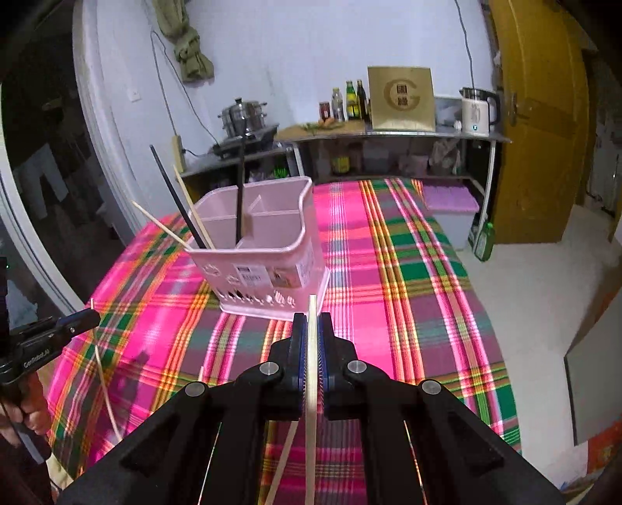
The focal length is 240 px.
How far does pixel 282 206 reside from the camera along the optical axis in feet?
0.949

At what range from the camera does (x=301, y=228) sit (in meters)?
0.230

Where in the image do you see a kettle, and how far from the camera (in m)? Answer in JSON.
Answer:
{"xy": [476, 110], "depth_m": 0.720}

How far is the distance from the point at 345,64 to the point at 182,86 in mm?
1028

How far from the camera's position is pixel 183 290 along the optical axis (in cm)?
36.7

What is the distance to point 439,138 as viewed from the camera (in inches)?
42.18

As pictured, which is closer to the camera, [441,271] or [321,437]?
[321,437]

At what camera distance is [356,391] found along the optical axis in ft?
0.220

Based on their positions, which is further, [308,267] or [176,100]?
[176,100]

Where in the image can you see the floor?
(544, 291)

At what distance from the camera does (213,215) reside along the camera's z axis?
296 millimetres

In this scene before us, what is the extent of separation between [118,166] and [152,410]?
1.212m

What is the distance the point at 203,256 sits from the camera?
0.816 feet

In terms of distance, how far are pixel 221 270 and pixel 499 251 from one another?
1593 mm

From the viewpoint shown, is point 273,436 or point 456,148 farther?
point 456,148

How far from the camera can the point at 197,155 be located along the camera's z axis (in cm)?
134.0

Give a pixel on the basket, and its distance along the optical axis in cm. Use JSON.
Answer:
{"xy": [264, 253], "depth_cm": 22.0}

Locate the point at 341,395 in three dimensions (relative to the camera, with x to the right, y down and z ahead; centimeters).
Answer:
(1.0, 4.2, 6.6)

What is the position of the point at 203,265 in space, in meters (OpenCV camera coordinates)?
(-0.125, 0.006, 0.263)

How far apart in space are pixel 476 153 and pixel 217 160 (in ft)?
4.985
